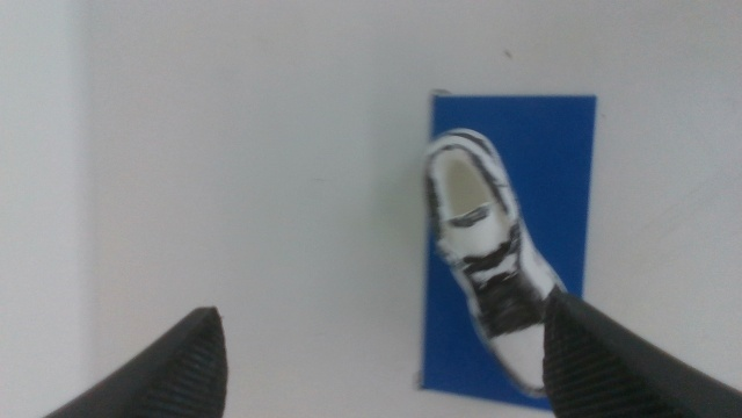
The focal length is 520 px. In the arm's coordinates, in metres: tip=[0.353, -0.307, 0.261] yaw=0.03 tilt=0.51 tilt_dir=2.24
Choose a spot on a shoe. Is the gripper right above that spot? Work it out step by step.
Shoe: at (487, 249)
Where the gripper would land: (483, 273)
Error right in the image ≈ 0.003 m
Error up in the image ≈ 0.014 m
Image right, in the arm's axes = (cos(yaw), sin(yaw)) = (cos(0.03), sin(0.03)) = (1.000, 0.030)
Image up, in the arm's axes = (-sin(yaw), cos(yaw)) = (-0.030, 1.000)
Move = error right × image right + error up × image up = 0.003 × (1.000, 0.030) + 0.014 × (-0.030, 1.000) = (0.003, 0.014) m
Goal = tip + move = (0.353, -0.307) + (0.003, 0.014) = (0.356, -0.293) m
Length of the move = √(0.003² + 0.014²) = 0.014 m
Lined up (within 0.02 m)? 0.014 < 0.02, so yes
